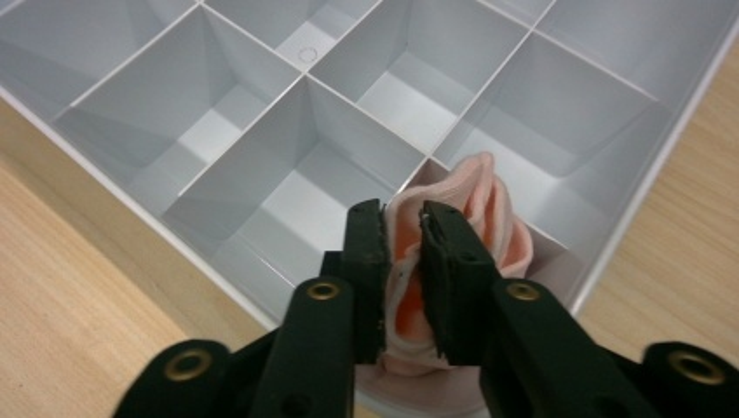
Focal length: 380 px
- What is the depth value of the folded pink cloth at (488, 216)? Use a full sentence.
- The folded pink cloth at (488, 216) has a depth from the camera of 10.8 cm.
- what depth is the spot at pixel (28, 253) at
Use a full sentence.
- From where the picture was taken, the spot at pixel (28, 253) is about 18.5 cm away.
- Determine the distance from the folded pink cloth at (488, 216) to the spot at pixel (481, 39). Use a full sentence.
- As the crow flies, the folded pink cloth at (488, 216) to the spot at pixel (481, 39) is 11.8 cm.
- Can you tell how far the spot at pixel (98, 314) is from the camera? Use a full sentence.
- The spot at pixel (98, 314) lies at roughly 17.5 cm from the camera.
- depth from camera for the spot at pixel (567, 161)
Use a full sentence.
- The spot at pixel (567, 161) is at a depth of 20.1 cm.
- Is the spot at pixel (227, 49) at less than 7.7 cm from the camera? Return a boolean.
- False
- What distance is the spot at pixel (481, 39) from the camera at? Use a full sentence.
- The distance from the camera to the spot at pixel (481, 39) is 18.6 cm.
